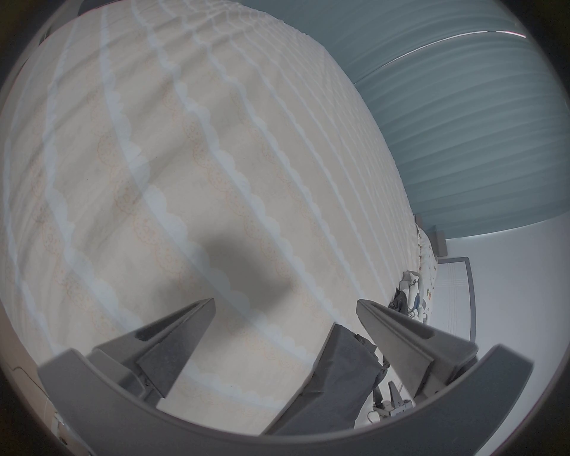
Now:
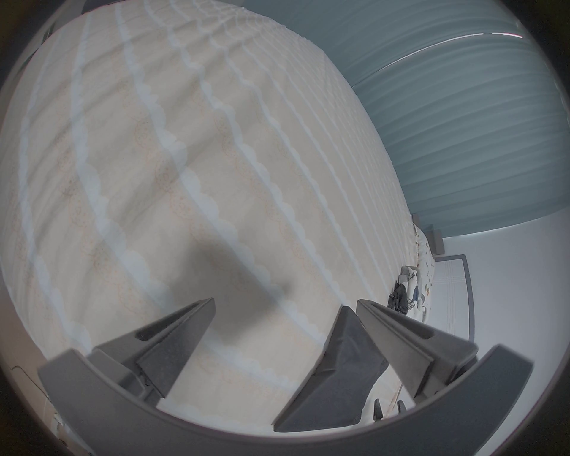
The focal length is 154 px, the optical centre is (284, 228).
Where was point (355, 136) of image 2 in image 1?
[355, 135]
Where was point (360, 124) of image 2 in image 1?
[361, 122]
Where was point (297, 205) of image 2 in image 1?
[284, 218]
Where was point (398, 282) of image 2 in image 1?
[399, 289]
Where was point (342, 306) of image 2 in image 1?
[335, 324]
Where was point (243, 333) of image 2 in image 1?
[220, 360]
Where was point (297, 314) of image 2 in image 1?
[281, 338]
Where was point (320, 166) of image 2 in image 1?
[313, 171]
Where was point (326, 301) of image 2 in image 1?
[316, 320]
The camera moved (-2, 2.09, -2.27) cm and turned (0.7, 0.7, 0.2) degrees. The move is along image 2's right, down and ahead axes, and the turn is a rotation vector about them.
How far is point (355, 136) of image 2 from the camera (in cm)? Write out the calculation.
Match in image 1: (355, 135)
Lens distortion: too large to triangulate
Depth by eye ≈ 43.9 cm
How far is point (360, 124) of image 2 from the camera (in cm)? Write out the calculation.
Match in image 1: (361, 122)
Lens distortion: too large to triangulate
Depth by eye ≈ 53.8 cm
